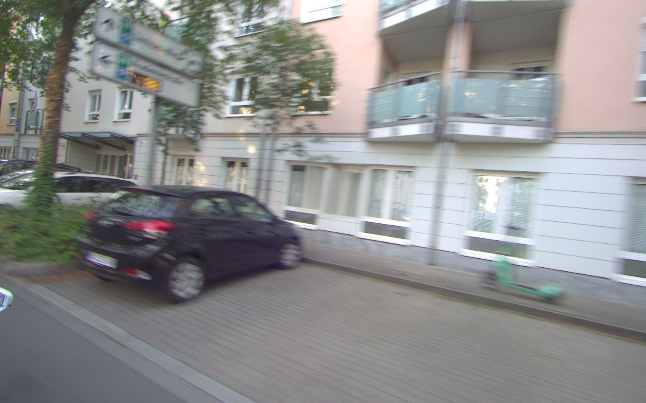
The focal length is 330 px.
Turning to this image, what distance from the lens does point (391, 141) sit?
8875 mm

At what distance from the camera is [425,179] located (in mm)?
8448

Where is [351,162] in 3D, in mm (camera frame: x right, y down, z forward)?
(774, -1322, 9493)

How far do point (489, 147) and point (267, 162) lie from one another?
21.8 ft

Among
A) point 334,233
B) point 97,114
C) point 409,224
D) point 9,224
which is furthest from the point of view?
point 97,114

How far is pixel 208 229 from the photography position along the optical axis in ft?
15.0

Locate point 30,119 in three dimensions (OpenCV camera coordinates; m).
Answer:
(-19.87, -5.95, 22.43)

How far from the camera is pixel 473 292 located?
19.1ft

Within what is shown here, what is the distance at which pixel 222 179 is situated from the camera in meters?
12.4

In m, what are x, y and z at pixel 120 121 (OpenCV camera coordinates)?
(-9.66, -4.07, 15.72)

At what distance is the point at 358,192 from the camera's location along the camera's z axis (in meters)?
9.38

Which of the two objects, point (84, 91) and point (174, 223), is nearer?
point (174, 223)

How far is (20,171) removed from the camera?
1012 centimetres

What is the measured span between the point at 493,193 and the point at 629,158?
246 centimetres

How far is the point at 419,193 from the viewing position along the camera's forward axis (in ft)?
27.9

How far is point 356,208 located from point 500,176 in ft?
12.0

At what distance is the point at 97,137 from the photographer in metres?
16.5

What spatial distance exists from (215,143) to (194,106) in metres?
6.03

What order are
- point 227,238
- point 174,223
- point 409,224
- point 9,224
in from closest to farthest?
point 174,223
point 227,238
point 9,224
point 409,224

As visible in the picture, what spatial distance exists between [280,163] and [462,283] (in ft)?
21.9

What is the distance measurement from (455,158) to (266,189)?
19.3ft

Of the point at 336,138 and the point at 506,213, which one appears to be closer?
the point at 506,213

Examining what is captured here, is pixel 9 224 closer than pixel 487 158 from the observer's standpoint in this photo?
Yes
